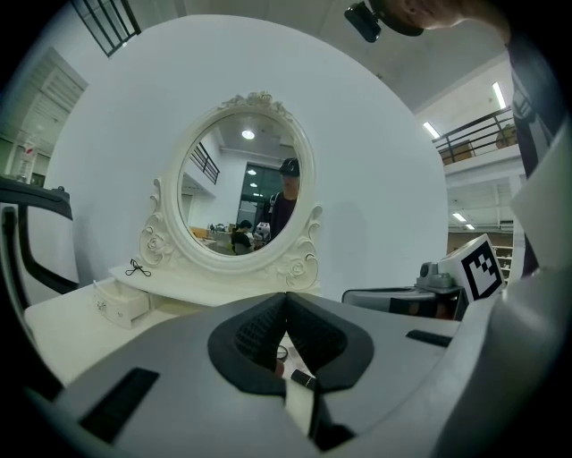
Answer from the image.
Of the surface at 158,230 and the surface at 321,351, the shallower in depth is the surface at 321,351.
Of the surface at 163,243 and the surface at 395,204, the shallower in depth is the surface at 163,243.
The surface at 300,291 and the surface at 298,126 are 0.626 metres apart.
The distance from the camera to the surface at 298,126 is 0.460 metres.
